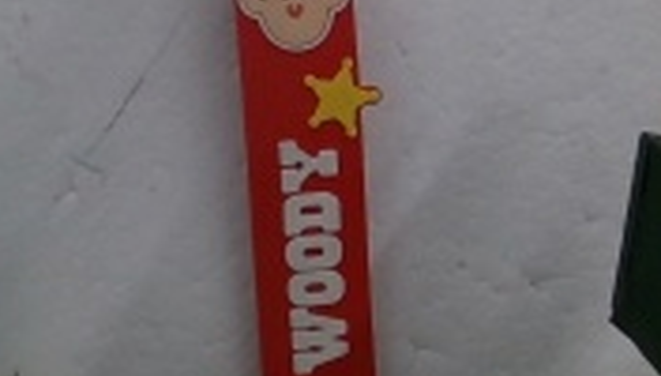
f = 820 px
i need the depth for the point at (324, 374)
120 millimetres
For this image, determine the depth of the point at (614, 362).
132 millimetres
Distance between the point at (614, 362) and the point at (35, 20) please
103 millimetres
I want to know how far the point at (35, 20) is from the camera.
122 millimetres
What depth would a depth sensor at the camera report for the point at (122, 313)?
122 millimetres
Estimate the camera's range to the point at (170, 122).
124 millimetres
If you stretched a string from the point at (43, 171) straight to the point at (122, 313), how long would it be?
25 millimetres
